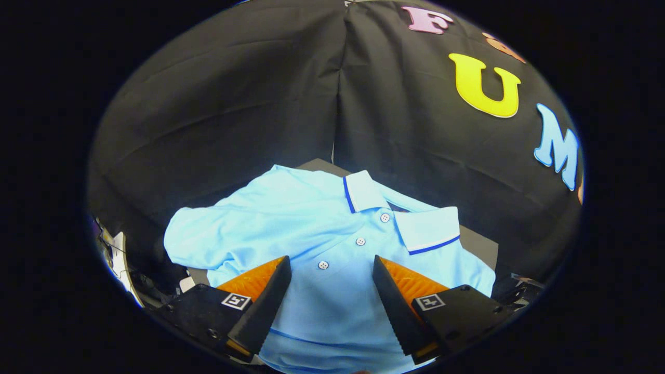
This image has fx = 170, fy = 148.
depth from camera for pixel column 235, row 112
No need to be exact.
Approximately 44 centimetres.
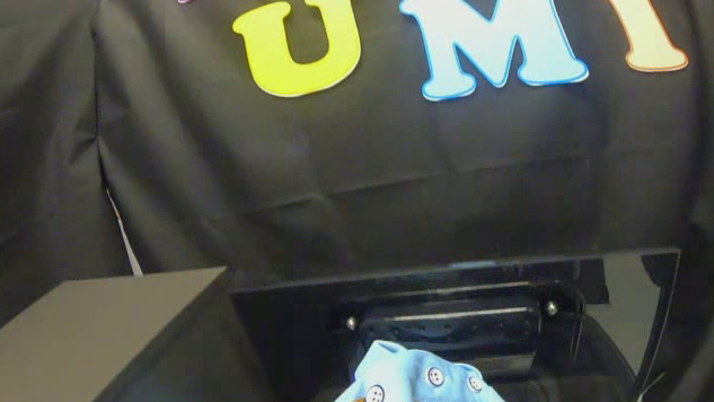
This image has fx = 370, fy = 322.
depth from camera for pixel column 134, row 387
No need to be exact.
Approximately 20 centimetres.
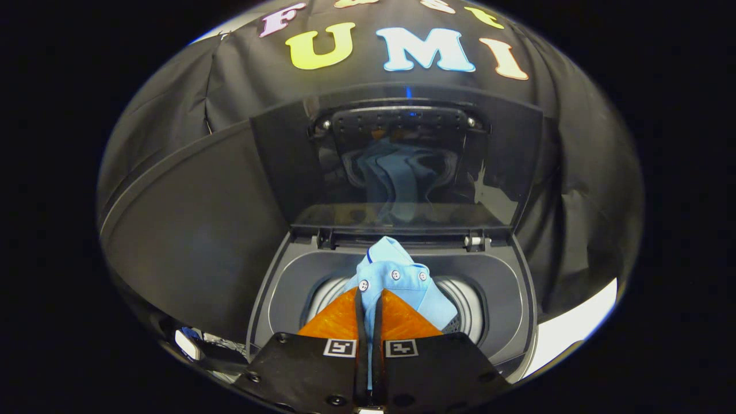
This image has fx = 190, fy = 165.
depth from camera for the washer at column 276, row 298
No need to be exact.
Approximately 22 centimetres.
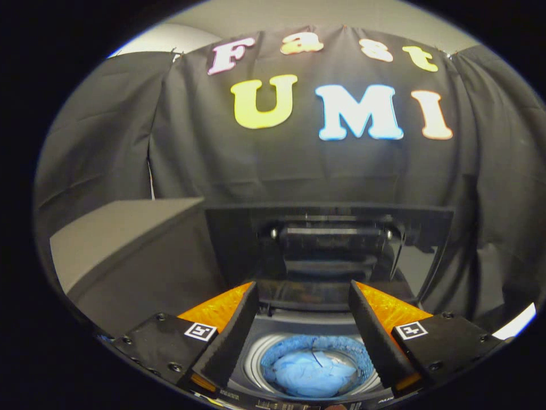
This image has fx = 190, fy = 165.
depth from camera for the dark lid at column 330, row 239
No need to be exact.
Approximately 23 centimetres.
